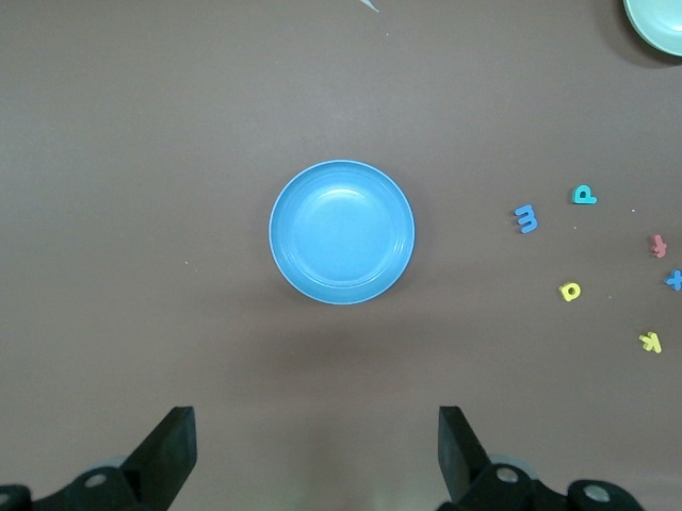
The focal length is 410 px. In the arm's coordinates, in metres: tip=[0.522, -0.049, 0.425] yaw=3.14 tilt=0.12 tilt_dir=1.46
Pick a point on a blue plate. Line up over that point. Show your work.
Blue plate: at (342, 223)
Spot straight below the gripper: (340, 242)
Gap right in the image ≈ 0.003 m
Gap up in the image ≈ 0.027 m
Image right, in the arm's axes = (cos(yaw), sin(yaw)) = (cos(3.14), sin(3.14)) = (-1.000, 0.002)
Image up, in the arm's axes = (-sin(yaw), cos(yaw)) = (-0.002, -1.000)
Move = gap right × image right + gap up × image up = 0.003 × (-1.000, 0.002) + 0.027 × (-0.002, -1.000) = (-0.003, -0.027) m
Goal = tip + move = (0.522, -0.049) + (-0.003, -0.027) = (0.519, -0.076) m
Distance to move = √((-0.003)² + (-0.027)²) = 0.027 m
Lined up before moving (within 0.02 m)? 0.027 ≥ 0.02, so no
